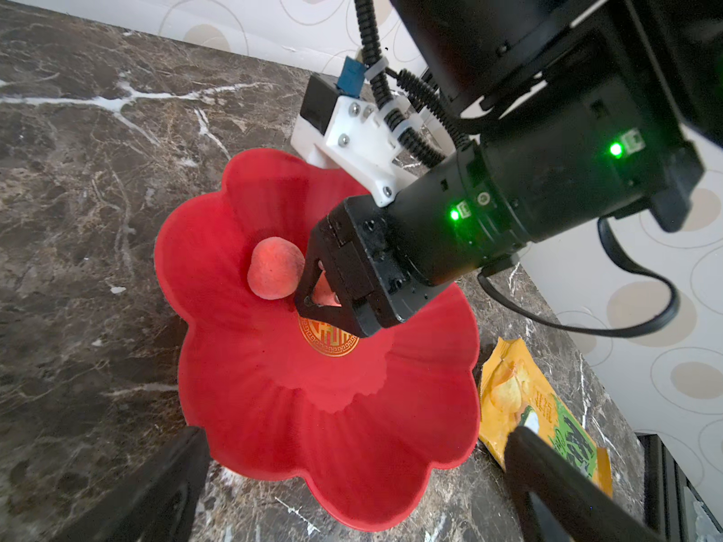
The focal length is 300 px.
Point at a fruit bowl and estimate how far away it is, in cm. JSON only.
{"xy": [254, 385], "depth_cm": 18.8}
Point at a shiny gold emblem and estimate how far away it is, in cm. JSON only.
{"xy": [330, 339], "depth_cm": 24.8}
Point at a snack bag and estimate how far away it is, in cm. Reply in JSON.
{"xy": [536, 404], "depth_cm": 33.8}
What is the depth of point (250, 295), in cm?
22.4
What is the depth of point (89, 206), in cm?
19.7
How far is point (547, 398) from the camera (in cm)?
35.4
